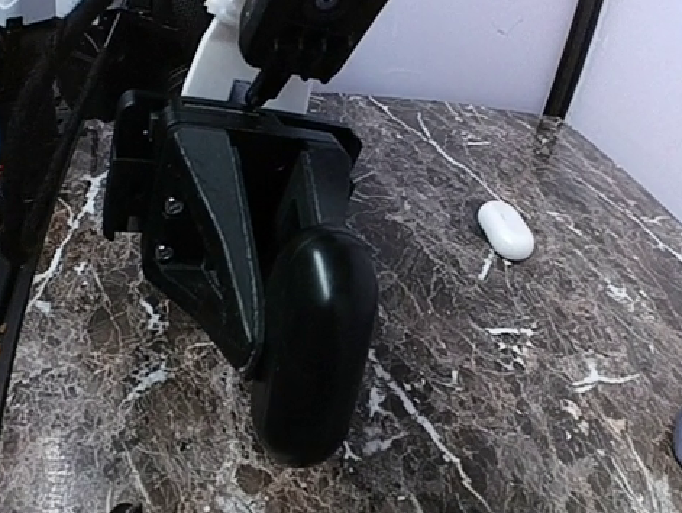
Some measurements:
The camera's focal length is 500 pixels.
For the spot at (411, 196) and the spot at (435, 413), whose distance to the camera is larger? The spot at (411, 196).
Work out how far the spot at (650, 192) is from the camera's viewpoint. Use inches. 24.8 inches.
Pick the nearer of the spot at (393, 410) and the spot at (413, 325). The spot at (393, 410).
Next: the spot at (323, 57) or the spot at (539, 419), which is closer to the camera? The spot at (323, 57).
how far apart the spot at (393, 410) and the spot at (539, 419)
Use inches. 3.7 inches.
